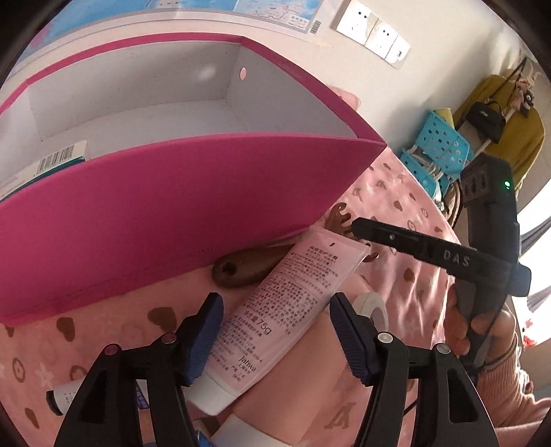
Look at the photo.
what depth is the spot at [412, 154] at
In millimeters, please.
667 mm
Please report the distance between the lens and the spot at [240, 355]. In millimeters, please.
97 mm
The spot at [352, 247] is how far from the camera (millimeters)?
137 mm
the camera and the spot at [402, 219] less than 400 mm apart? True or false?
True
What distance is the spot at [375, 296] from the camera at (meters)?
0.140 m
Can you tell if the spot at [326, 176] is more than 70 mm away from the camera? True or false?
True
